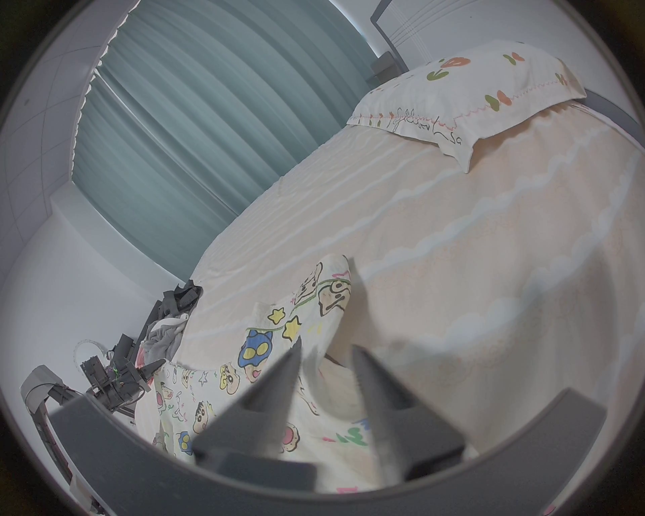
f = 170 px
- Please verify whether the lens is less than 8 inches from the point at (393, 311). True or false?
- True.
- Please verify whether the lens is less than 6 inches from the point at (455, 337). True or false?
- True.
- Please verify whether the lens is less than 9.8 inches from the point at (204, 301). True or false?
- False.
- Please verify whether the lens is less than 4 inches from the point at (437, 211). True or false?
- False.
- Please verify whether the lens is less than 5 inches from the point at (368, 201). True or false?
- False.
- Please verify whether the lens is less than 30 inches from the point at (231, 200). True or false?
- False.
